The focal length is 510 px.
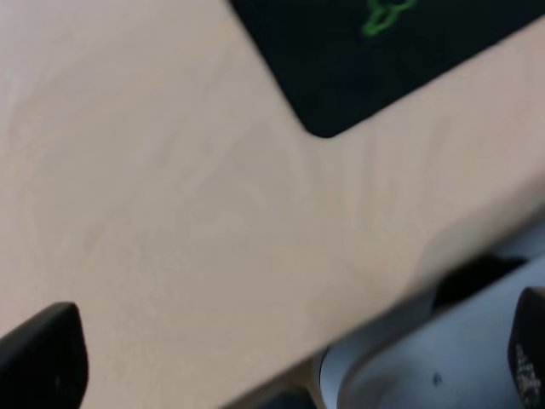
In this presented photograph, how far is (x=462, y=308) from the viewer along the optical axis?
1.112ft

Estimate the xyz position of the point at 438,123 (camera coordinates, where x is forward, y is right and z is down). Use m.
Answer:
(0.349, 0.108, -0.056)

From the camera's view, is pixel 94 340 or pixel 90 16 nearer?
pixel 94 340

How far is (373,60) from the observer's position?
1.151 feet

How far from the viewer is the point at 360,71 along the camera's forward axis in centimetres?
35.0

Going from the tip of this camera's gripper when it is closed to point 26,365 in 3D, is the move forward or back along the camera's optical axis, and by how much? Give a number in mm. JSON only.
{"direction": "back", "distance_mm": 28}

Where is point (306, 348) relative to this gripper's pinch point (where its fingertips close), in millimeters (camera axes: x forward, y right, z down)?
(204, 15, 59)

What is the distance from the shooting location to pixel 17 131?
0.334 m

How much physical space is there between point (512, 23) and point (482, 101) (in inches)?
2.38

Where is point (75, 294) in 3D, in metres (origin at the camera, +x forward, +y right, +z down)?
(0.324, -0.126, 0.054)

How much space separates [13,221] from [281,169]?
0.565 ft

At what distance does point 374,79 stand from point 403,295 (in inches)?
5.68

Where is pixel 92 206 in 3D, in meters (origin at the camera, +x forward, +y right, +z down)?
(0.331, -0.118, -0.001)

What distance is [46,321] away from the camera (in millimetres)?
107

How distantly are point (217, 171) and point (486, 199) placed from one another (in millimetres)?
179

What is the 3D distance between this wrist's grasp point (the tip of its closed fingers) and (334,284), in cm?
21.3

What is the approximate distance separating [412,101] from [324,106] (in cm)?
6.0

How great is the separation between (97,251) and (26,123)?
0.095 meters

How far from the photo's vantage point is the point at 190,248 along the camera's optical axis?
0.331 m

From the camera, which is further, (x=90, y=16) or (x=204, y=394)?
(x=90, y=16)

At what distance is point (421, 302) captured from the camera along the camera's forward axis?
1.115ft

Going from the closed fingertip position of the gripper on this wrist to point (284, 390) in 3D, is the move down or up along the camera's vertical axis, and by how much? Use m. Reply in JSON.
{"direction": "down", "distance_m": 0.085}

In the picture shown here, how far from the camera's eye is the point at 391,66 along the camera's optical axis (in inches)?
13.81

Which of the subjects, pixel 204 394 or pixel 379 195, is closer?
pixel 204 394

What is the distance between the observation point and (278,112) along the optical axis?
0.345m
